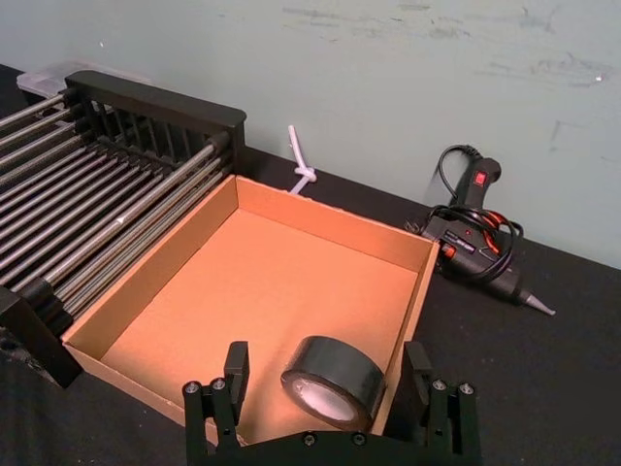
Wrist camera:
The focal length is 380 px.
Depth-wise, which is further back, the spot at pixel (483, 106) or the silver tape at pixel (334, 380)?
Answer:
The spot at pixel (483, 106).
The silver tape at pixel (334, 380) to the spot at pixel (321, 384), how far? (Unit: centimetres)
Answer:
1.2 centimetres.
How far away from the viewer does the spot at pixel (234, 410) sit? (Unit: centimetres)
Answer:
15.1 centimetres.
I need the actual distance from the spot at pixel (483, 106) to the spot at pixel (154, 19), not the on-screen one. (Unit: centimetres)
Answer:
37.4 centimetres.
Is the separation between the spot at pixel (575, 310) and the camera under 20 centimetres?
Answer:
No.
